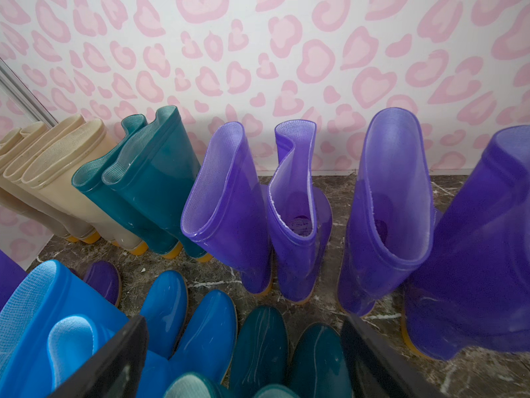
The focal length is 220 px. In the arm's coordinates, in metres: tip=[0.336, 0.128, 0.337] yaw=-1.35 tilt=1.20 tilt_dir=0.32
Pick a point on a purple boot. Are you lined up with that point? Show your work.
Purple boot: at (303, 242)
Where the gripper would land, going straight down: (293, 387)
Offset right in the picture ≈ 0.035 m
Offset up in the picture ≈ 0.073 m
Picture right, in the arm's axes = (cos(yaw), sin(yaw)) = (cos(-1.35), sin(-1.35)) = (0.219, -0.976)
Picture up, in the arm's axes = (-sin(yaw), cos(yaw)) = (0.976, 0.219)
Move = offset right * picture right + offset up * picture up = 0.035 * (0.219, -0.976) + 0.073 * (0.976, 0.219) = (0.079, -0.018) m
Target = tip + move = (0.336, 0.128) + (0.079, -0.018) = (0.415, 0.110) m
Distance to move = sqrt(0.079^2 + (-0.018)^2) = 0.081 m
Lined up (within 0.02 m)? 0.081 >= 0.02, so no
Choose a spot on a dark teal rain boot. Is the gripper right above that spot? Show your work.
Dark teal rain boot: at (153, 171)
Where the gripper would land, going straight down: (293, 387)
Offset right in the picture ≈ -0.157 m
Offset up in the picture ≈ 0.219 m
Picture right, in the arm's axes = (cos(yaw), sin(yaw)) = (cos(-1.35), sin(-1.35)) = (0.219, -0.976)
Picture up, in the arm's axes = (-sin(yaw), cos(yaw)) = (0.976, 0.219)
Move = offset right * picture right + offset up * picture up = -0.157 * (0.219, -0.976) + 0.219 * (0.976, 0.219) = (0.179, 0.201) m
Target = tip + move = (0.336, 0.128) + (0.179, 0.201) = (0.515, 0.329) m
Distance to move = sqrt(0.179^2 + 0.201^2) = 0.269 m
Lined up (within 0.02 m)? 0.269 >= 0.02, so no
